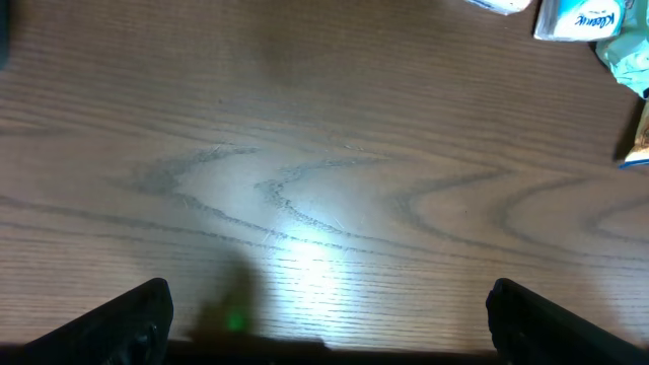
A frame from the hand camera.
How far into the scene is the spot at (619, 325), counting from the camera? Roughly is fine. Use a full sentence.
In camera coordinates, the spot at (619, 325) has a depth of 36 cm.
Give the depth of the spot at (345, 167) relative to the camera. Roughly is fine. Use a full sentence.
The distance between the camera and the spot at (345, 167) comes out to 28 cm.
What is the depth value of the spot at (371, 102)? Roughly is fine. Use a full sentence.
From where the picture was taken, the spot at (371, 102) is about 27 cm away.
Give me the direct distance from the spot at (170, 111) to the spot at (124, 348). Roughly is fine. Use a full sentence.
As the crow flies, the spot at (170, 111) to the spot at (124, 348) is 21 cm.
